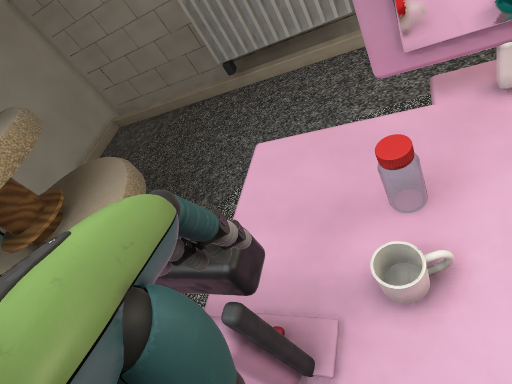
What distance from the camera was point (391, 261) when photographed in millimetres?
499

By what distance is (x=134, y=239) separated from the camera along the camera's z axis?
0.340ft

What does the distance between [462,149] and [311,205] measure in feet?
0.916

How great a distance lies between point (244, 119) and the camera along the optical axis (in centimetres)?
249.1

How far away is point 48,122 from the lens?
3.057 metres

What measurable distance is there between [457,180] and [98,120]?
3627mm

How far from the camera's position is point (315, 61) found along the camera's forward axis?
97.64 inches

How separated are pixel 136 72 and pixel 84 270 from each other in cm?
348.7

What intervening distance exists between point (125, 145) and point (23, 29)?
1.295 metres

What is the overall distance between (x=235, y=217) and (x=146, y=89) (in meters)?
2.989

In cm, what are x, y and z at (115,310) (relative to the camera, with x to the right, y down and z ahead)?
(-3.5, 3.0, 8.4)

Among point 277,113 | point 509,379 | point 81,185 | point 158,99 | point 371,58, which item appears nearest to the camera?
point 509,379

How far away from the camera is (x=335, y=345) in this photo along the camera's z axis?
475 mm

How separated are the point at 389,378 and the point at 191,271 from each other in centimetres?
29.5

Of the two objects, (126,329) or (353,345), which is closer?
(126,329)

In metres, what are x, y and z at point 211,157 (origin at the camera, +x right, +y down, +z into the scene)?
(-0.317, -0.246, 2.388)

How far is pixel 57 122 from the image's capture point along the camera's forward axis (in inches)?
123.14

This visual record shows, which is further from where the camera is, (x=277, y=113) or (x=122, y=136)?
(x=122, y=136)

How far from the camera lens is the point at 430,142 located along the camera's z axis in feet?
2.031

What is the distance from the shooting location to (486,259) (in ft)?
1.498

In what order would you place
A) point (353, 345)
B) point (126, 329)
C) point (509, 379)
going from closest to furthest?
point (126, 329)
point (509, 379)
point (353, 345)

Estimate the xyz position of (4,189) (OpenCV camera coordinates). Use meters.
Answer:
(-0.949, -0.009, 1.265)

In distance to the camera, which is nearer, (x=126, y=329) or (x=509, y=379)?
(x=126, y=329)
